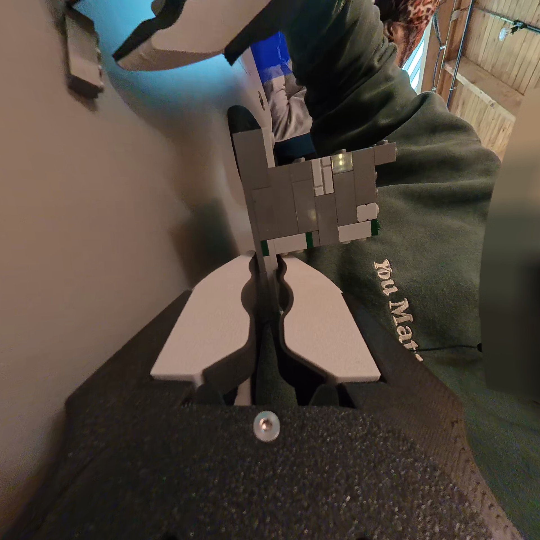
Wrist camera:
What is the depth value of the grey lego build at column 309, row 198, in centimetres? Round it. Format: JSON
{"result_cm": 11}
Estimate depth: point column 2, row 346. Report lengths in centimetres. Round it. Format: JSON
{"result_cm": 6}
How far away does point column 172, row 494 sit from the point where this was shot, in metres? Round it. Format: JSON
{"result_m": 0.04}
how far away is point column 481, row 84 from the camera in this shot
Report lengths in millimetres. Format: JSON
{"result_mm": 3154}
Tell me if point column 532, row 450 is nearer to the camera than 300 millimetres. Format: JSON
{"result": true}
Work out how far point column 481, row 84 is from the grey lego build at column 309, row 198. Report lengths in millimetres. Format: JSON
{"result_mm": 4934}
